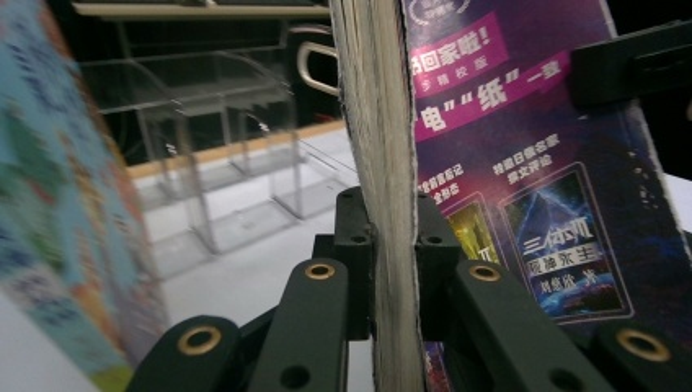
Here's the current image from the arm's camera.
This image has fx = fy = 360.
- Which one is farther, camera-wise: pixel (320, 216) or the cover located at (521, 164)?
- Pixel (320, 216)
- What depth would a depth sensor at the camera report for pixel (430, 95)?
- 16.1 centimeters
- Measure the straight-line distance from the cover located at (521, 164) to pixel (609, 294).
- 6.0 centimeters
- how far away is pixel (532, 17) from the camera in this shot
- 15.3 centimeters
